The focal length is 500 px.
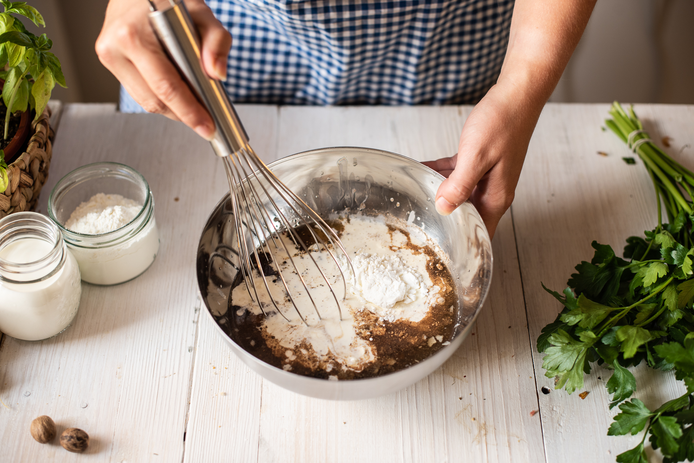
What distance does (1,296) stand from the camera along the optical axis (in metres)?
0.67

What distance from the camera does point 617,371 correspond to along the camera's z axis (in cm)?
66

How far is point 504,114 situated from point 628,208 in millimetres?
383

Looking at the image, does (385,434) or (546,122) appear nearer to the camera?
(385,434)

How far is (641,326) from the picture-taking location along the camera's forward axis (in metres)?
0.67

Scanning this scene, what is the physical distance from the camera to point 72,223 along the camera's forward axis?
782mm

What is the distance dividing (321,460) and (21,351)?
47 centimetres

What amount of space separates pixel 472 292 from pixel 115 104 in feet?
2.68

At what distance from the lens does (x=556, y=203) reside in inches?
36.5

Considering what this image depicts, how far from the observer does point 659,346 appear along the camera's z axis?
61 cm

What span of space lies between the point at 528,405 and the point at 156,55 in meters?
0.66

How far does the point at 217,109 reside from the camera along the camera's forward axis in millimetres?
540

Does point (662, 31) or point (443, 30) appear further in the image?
point (662, 31)

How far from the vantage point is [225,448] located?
0.67m

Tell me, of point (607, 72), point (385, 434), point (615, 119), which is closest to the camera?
point (385, 434)

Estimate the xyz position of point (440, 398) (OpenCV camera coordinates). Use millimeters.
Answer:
(134, 239, 711)

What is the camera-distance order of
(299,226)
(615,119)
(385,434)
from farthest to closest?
(615,119) > (299,226) > (385,434)

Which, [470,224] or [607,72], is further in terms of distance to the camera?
[607,72]

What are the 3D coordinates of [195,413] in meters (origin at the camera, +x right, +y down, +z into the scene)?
(-0.21, 0.25, 0.69)

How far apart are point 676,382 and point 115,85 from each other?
195 cm

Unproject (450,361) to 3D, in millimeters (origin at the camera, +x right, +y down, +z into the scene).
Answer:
(155, 195, 744)

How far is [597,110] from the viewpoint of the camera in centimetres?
106

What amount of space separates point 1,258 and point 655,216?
1044 millimetres
